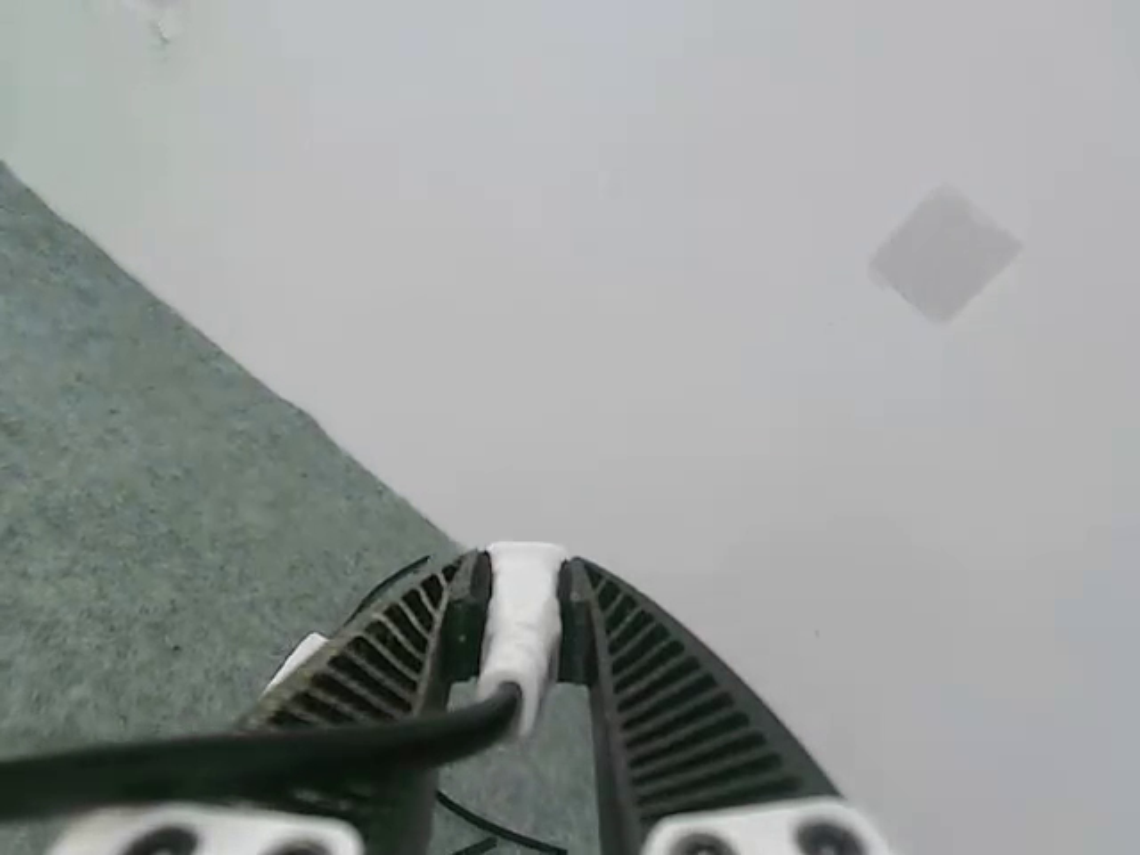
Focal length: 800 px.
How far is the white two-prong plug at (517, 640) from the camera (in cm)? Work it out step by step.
True size ≈ 1.1 cm
Edges: (484, 637), (559, 644)
Size in the image = √((559 − 484)² + (644 − 637)²) = 75 px
Distance from the camera = focal length × true size / size in the image = 800 × 1.1 / 75 = 11.7 cm
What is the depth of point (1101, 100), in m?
0.416
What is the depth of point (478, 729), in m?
0.093
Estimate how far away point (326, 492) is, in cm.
57.6
